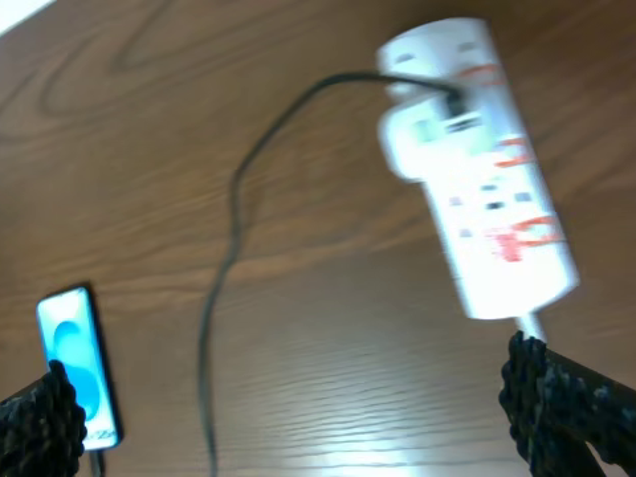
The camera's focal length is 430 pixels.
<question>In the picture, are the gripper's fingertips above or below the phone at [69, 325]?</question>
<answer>In the picture, the gripper's fingertips are below the phone at [69, 325].</answer>
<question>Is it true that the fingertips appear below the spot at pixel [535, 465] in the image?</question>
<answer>No.</answer>
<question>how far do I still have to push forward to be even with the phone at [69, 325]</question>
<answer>It's 282 millimetres.</answer>
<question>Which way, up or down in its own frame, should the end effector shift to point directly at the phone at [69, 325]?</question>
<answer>Go down.</answer>
